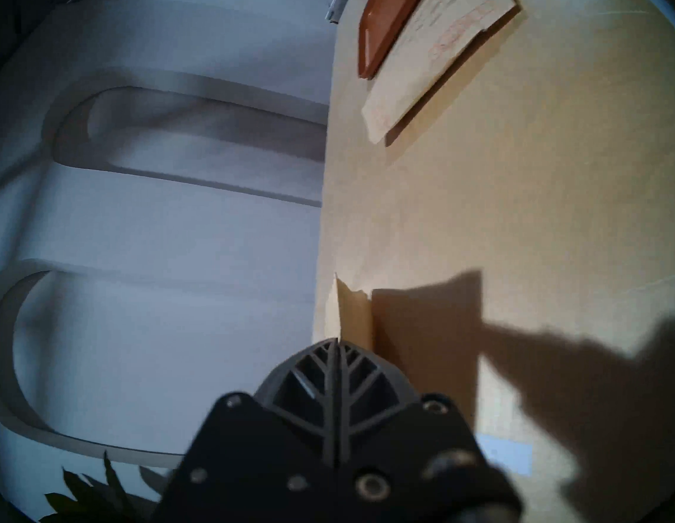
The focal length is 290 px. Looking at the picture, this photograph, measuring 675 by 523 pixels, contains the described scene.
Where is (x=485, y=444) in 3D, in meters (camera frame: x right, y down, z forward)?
(0.074, 0.092, 0.129)

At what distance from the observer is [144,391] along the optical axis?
122.2 centimetres

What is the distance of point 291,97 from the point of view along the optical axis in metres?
1.815

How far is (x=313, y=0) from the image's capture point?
2.604 m

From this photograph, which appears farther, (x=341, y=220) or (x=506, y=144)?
(x=341, y=220)

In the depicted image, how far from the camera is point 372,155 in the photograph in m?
0.327

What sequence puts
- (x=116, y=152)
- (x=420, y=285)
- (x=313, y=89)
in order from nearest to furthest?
(x=420, y=285) < (x=116, y=152) < (x=313, y=89)

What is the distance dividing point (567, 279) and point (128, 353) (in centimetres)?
163.4

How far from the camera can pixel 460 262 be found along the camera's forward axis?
16.9cm

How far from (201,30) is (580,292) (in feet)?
8.467

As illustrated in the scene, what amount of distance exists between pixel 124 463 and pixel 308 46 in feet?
9.041

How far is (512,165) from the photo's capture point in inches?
5.54

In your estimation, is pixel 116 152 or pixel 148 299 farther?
pixel 116 152

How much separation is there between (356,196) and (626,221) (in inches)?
11.47

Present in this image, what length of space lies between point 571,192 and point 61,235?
1711 millimetres

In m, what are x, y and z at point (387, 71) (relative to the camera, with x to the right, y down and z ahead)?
(0.047, -0.179, 0.254)

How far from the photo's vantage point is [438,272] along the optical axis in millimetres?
188

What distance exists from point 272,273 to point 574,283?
1.366 m

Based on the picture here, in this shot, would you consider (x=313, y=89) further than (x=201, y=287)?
Yes

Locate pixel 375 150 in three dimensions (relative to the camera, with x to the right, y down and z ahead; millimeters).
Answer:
(43, -126, 319)

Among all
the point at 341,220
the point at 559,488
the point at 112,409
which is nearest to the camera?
the point at 559,488

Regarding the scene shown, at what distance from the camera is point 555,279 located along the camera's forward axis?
11.2 centimetres

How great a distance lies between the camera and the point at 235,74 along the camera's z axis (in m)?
1.723
